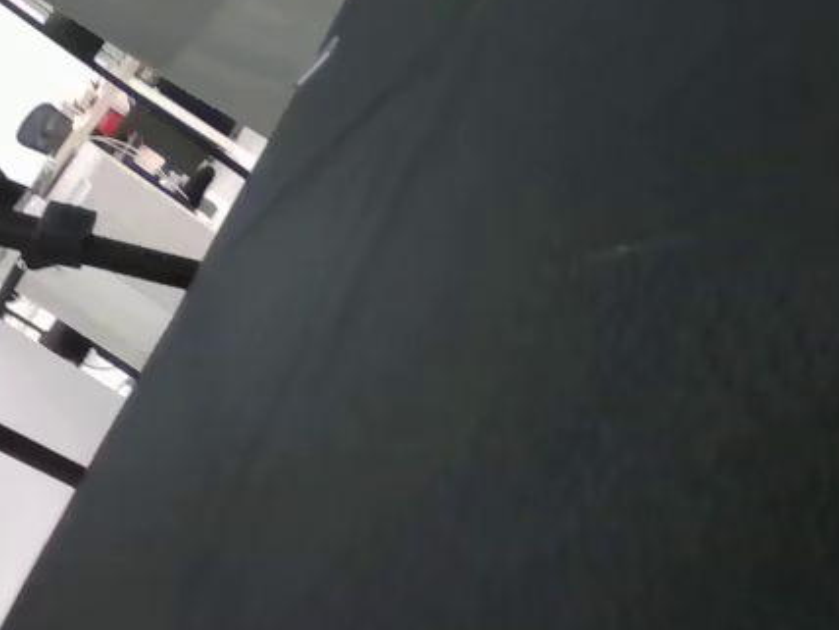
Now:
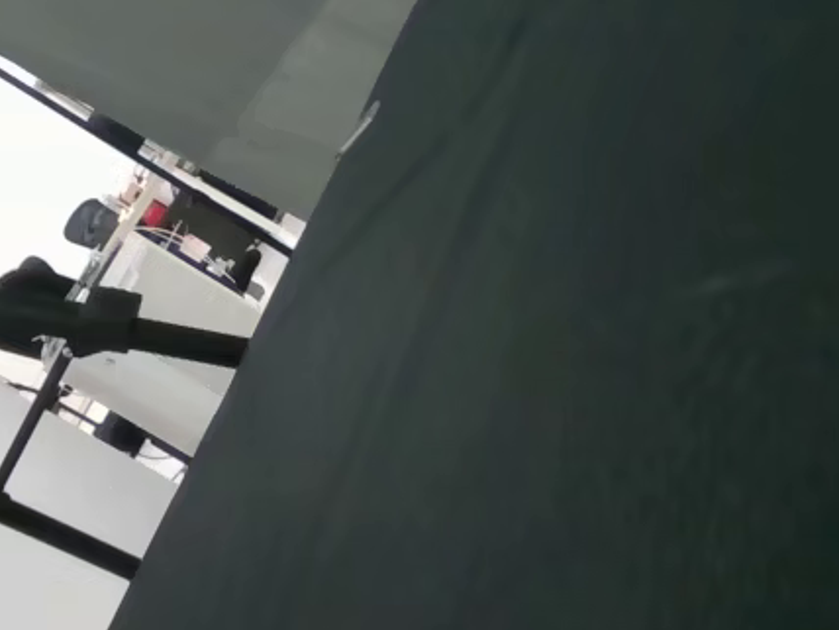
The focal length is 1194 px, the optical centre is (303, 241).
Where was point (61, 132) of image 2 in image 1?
[15, 32]
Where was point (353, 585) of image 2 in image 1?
[286, 501]
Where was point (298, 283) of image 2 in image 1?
[249, 215]
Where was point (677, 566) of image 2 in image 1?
[562, 499]
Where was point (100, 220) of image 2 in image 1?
[54, 126]
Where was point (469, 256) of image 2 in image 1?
[411, 203]
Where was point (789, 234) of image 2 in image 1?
[686, 216]
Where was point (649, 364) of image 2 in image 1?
[558, 321]
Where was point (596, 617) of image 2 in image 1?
[493, 539]
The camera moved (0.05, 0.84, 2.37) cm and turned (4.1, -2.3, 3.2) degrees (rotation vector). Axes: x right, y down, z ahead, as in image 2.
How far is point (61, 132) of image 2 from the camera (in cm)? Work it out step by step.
Match in image 1: (15, 32)
Lens distortion: small
Without the rotation = (15, 32) rotated by (-4.1, 2.3, -3.2) degrees = (59, 135)
Shift in y = 135 − 132 = 3 px, too small to triangulate
Estimated depth ≈ 710.7 cm
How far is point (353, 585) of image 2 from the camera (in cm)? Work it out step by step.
Match in image 1: (286, 501)
Lens distortion: small
Without the rotation = (286, 501) rotated by (-4.1, 2.3, -3.2) degrees = (351, 591)
Shift in y = 591 − 585 = 6 px, too small to triangulate
Estimated depth ≈ 30.0 cm
